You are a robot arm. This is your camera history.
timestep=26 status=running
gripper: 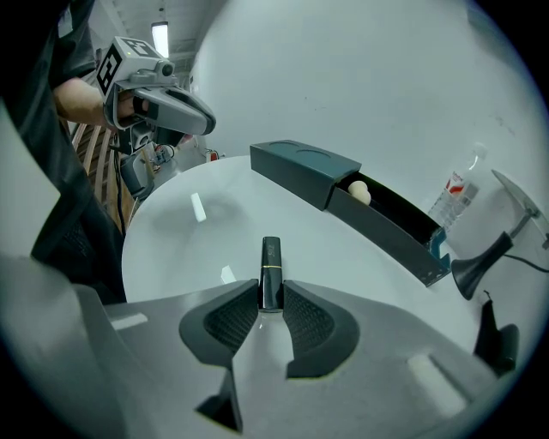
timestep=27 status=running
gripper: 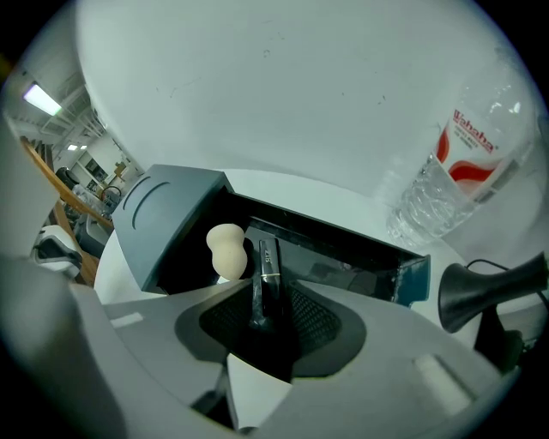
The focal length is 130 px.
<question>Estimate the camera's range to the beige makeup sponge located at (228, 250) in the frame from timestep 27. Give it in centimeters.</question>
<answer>11.8</answer>
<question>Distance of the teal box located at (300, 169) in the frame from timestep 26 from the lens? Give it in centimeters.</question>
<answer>22.9</answer>
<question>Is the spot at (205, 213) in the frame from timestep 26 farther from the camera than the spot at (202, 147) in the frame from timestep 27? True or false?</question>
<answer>False.</answer>
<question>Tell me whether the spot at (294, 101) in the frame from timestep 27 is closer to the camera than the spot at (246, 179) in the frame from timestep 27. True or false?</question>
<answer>True.</answer>
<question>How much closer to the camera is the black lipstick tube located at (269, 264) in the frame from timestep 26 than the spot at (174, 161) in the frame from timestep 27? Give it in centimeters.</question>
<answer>34.7</answer>
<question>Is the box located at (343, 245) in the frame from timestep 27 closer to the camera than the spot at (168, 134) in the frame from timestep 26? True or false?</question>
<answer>True.</answer>
